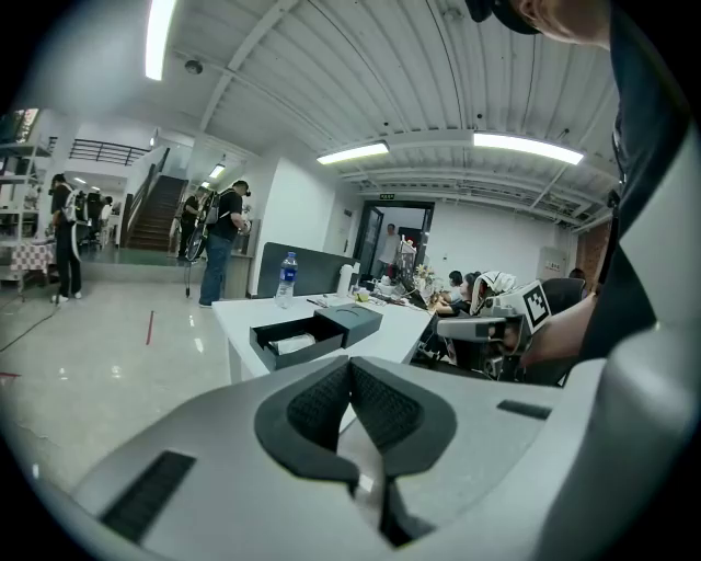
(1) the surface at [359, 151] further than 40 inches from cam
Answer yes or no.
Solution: Yes
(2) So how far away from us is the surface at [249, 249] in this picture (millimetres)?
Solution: Approx. 2392 millimetres
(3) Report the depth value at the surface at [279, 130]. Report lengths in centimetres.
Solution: Approx. 207.3 centimetres
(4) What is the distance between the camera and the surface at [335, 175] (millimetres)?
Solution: Approx. 3332 millimetres
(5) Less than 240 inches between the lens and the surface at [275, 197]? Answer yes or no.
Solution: Yes
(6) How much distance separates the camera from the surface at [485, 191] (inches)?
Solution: Approx. 101.2 inches
